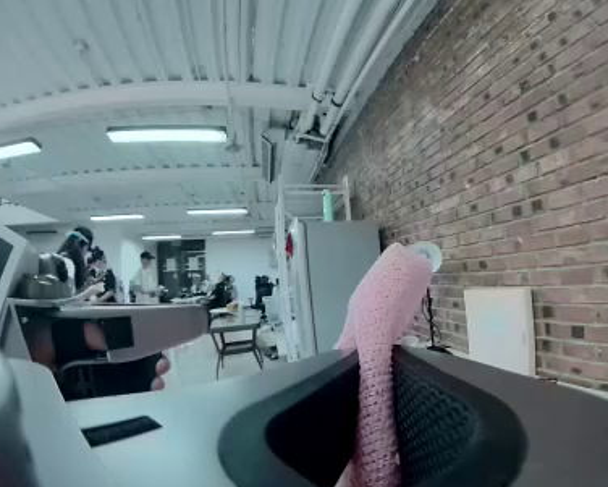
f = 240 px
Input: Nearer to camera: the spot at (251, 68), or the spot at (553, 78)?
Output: spot at (553, 78)
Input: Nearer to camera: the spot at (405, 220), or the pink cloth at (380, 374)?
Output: pink cloth at (380, 374)
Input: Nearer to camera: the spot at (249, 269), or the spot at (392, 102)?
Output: spot at (392, 102)
